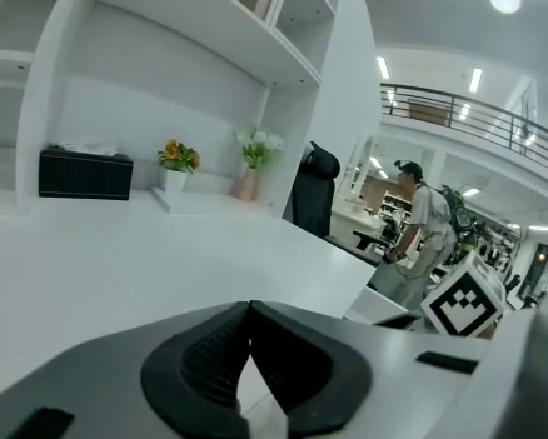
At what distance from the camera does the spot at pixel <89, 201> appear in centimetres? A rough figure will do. 29
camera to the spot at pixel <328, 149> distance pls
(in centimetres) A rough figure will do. 129
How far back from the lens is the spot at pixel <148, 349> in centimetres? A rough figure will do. 5
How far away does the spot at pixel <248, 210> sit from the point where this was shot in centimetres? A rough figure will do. 63
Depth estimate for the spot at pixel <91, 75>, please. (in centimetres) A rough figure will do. 27
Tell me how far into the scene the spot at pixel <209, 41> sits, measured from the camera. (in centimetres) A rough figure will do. 43
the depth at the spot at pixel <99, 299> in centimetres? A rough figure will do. 13
